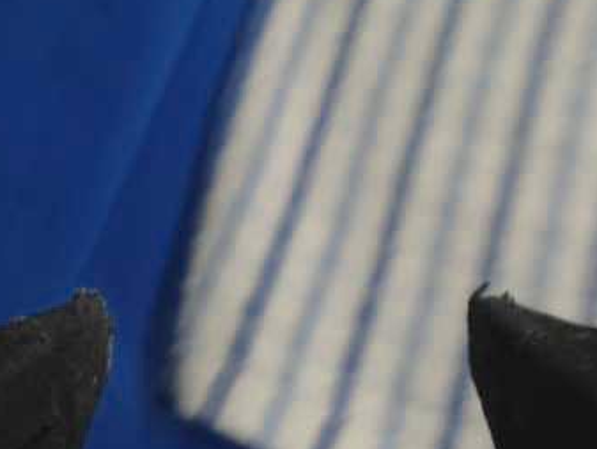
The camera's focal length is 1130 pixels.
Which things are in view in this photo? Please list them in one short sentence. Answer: The photo shows a white fabric item with blue stripes, a blue surface beneath it, and two dark gripper fingers.
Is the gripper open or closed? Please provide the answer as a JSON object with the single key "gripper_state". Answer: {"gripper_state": "open"}
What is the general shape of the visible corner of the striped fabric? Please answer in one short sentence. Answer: The visible corner of the striped fabric is slightly rounded.
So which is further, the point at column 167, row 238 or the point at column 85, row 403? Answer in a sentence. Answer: Seen from the camera, of the point at column 167, row 238 and the point at column 85, row 403 the further one is the point at column 167, row 238.
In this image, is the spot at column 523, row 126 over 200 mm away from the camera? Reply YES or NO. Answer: YES
